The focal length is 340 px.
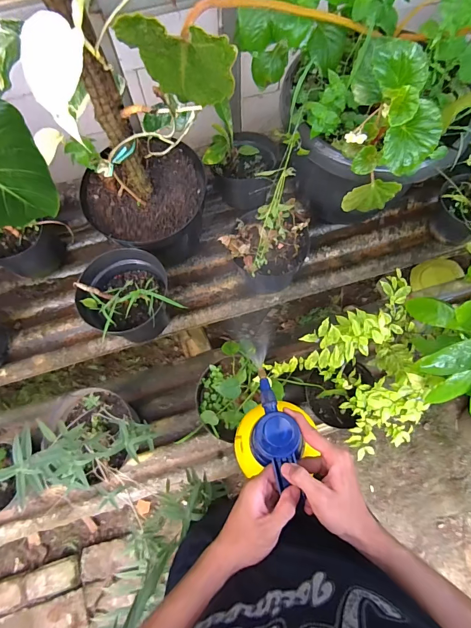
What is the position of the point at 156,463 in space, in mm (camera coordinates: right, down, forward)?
(-232, 437, 994)

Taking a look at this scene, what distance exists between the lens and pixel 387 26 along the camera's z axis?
23.93 inches

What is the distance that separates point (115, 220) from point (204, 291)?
10.27 inches

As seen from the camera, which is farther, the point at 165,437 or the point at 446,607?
the point at 165,437

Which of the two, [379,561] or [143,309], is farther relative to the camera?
[143,309]

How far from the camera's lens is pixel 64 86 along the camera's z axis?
1.424 ft

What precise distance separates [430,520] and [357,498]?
4.246 ft

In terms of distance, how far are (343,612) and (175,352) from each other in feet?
4.535

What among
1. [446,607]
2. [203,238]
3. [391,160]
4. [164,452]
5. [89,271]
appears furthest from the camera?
[164,452]

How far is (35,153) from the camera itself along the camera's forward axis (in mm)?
568

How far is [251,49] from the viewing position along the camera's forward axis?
54.4cm

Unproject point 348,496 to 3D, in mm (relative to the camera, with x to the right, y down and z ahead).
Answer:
(124, 201, 373)

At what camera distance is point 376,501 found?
1360 millimetres

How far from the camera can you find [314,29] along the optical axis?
0.559 meters

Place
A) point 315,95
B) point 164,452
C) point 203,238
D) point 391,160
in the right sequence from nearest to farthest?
point 391,160, point 315,95, point 203,238, point 164,452

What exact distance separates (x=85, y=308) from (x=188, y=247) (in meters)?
0.296

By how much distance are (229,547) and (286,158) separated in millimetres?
602

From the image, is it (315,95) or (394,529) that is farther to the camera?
(394,529)

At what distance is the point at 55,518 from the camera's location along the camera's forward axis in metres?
0.965

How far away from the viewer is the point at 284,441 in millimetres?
375

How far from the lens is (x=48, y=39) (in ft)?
1.346

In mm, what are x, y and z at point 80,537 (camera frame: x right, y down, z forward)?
(-634, 911, 1386)

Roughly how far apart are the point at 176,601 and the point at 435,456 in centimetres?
136.8
